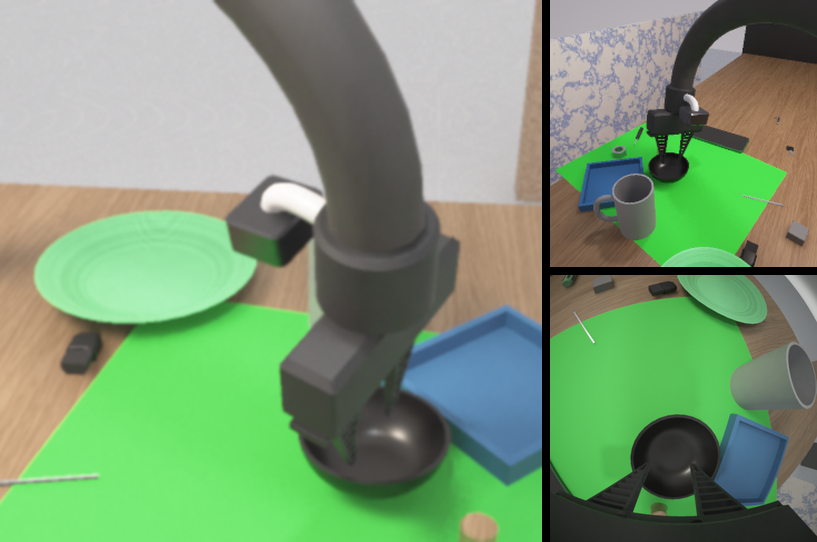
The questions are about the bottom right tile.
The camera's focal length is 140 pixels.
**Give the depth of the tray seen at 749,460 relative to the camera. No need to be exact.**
0.18 m.

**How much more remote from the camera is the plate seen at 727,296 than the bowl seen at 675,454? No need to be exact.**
0.03 m.

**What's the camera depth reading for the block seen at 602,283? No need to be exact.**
0.12 m.

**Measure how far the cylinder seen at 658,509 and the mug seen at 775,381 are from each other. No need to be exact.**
0.19 m.

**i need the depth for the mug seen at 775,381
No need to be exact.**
0.10 m.

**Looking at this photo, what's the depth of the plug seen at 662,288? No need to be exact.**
0.15 m.

